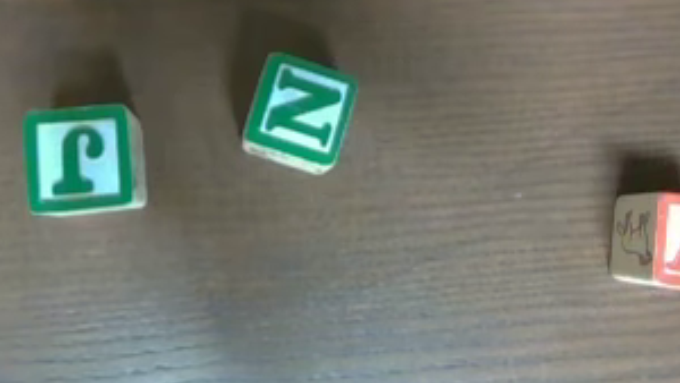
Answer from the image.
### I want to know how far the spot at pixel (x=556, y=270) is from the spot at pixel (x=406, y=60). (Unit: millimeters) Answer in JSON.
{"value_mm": 91}

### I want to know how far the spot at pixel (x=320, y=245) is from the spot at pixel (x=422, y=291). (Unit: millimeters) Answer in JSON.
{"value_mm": 38}

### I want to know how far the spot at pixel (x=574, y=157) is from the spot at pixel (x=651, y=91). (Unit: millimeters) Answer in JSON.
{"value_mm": 40}

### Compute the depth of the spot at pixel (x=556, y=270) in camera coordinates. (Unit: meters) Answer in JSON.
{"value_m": 0.262}

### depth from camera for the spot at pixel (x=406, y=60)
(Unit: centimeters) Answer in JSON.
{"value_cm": 25.9}

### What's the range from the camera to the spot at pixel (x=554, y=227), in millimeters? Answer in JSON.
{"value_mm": 263}

